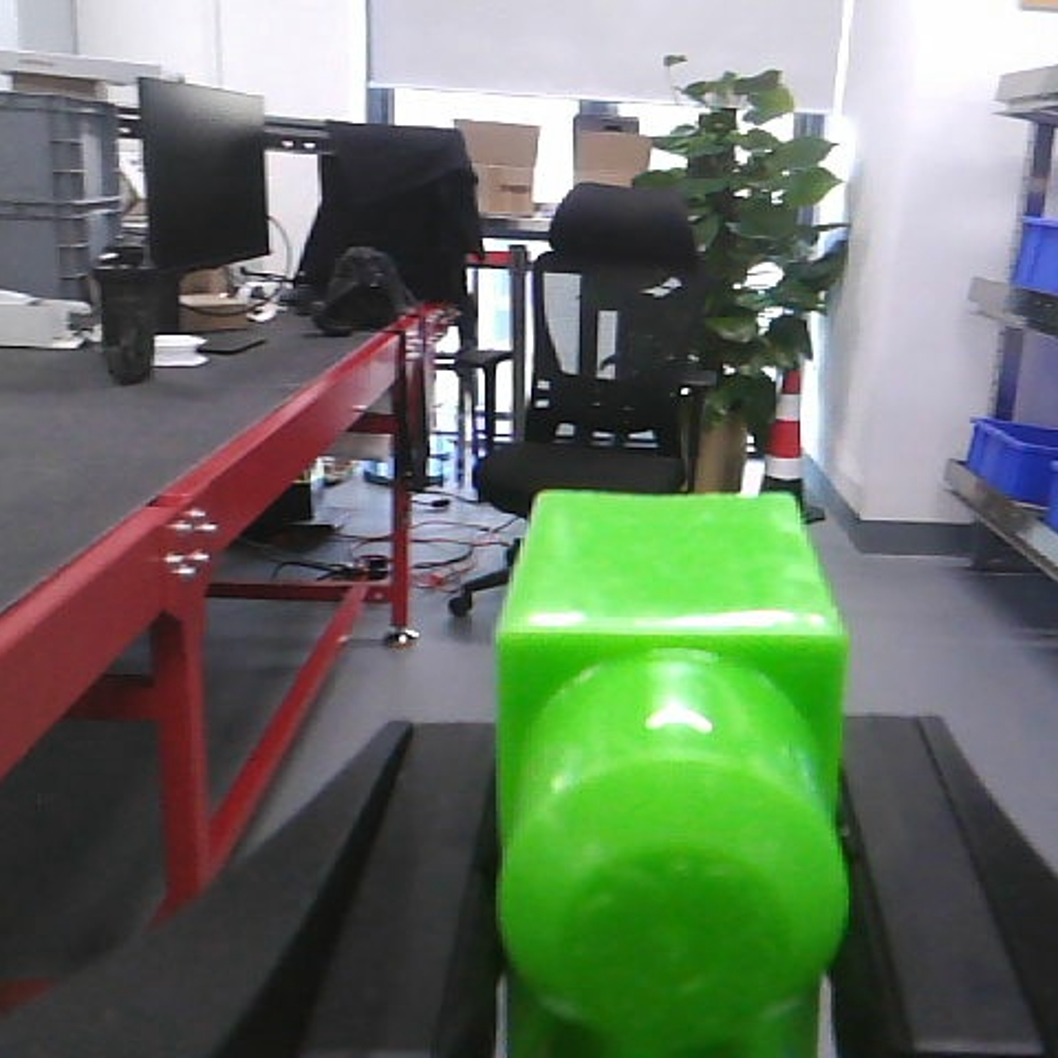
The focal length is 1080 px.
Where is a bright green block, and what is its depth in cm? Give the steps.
Pixel: (671, 662)
Edges: (500, 776), (841, 773)
Size in the image = √((841 − 500)² + (776 − 773)²) = 341 px
Actual size ≈ 2.8 cm
Distance = focal length × actual size ÷ size in the image = 1080 × 2.8 ÷ 341 = 8.9 cm
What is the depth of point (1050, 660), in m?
2.617
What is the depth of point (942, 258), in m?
3.015
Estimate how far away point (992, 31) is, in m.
2.865
